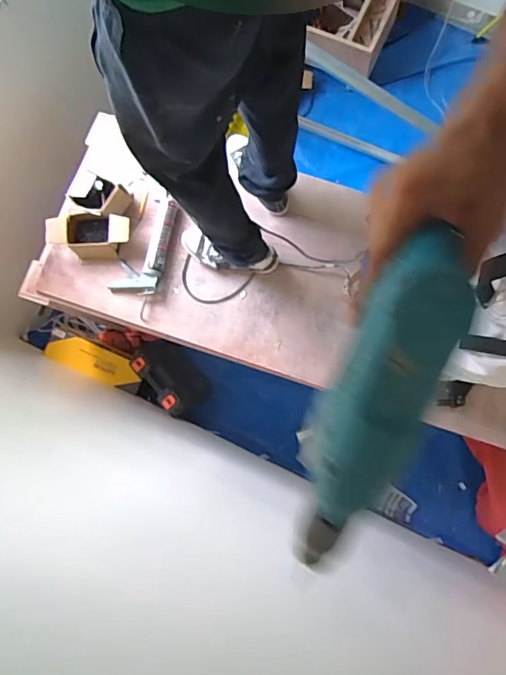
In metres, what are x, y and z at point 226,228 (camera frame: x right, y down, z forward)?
(-0.066, -0.284, 1.245)

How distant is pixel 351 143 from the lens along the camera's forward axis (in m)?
2.25

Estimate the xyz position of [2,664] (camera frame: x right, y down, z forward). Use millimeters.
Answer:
(-407, 533, 895)

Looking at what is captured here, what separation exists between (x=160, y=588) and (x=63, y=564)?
204 mm

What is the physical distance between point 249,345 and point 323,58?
1.04 metres

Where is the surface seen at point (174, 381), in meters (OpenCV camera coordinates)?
(-0.304, 0.166, 2.003)

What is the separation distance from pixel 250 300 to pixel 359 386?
1.21m

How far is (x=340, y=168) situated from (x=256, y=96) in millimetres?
1319

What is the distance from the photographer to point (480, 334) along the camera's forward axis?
644 millimetres

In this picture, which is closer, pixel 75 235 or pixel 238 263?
pixel 238 263

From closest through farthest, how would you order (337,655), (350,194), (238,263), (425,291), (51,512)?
(425,291)
(337,655)
(51,512)
(238,263)
(350,194)

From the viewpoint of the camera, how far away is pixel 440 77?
2.21 metres

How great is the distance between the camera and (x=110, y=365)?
2.14 m

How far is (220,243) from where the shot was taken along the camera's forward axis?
4.224ft

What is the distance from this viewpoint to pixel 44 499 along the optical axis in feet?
3.84

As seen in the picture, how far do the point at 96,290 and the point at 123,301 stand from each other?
11.2cm

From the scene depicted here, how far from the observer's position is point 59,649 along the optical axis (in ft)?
3.07

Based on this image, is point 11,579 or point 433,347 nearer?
point 433,347

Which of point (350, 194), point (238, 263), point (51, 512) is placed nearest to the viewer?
point (51, 512)

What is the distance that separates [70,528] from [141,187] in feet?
3.24

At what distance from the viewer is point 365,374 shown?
0.26 metres

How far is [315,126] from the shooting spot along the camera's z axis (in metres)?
2.26

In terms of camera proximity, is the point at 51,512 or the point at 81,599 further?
the point at 51,512
